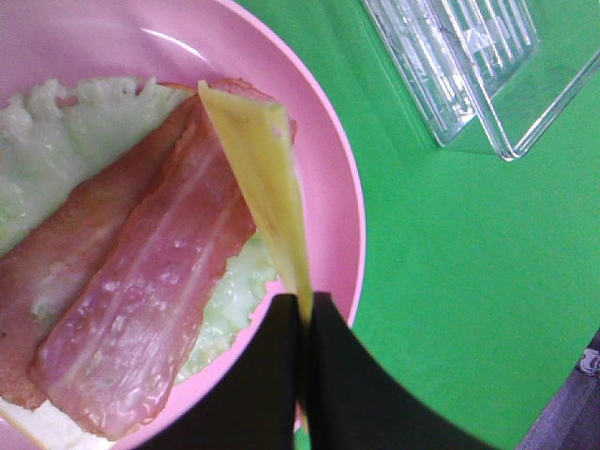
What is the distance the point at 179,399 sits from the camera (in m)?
0.198

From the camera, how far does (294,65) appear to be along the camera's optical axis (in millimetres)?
190

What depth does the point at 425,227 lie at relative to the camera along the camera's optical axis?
0.279 metres

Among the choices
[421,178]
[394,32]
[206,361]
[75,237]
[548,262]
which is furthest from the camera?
[548,262]

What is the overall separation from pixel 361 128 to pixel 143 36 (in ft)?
0.393

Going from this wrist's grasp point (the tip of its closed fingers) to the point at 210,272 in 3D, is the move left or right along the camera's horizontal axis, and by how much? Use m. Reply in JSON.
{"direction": "left", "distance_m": 0.034}

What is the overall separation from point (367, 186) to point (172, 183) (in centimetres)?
12.3

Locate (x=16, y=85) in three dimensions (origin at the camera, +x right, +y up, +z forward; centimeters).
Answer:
(-9.5, 4.0, 15.7)

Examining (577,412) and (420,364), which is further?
(577,412)

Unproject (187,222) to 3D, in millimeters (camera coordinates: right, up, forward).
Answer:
(-41, -7, 169)

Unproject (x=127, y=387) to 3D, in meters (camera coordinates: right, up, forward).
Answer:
(-0.060, -0.065, 0.165)

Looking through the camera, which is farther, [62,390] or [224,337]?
[224,337]

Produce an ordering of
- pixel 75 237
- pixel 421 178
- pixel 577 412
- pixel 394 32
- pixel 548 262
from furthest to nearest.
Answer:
pixel 577 412
pixel 548 262
pixel 421 178
pixel 394 32
pixel 75 237

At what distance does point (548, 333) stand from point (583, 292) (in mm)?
52

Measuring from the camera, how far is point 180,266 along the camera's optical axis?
6.72 inches

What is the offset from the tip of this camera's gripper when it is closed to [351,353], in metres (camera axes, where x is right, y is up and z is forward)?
(0.010, 0.004, -0.034)

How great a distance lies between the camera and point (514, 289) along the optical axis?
328 mm

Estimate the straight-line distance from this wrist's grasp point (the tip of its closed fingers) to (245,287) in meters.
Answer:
0.071

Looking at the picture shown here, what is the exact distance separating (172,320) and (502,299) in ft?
0.791

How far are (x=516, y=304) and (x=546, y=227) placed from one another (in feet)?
0.203

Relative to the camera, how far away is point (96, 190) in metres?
0.156

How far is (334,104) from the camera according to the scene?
240mm

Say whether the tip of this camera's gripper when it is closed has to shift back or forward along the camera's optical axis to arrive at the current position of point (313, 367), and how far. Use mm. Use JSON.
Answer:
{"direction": "back", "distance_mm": 29}

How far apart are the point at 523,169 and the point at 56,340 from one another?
300 millimetres

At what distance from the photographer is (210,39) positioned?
0.186m

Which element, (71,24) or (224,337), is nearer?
(71,24)

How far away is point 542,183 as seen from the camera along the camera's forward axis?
13.29 inches
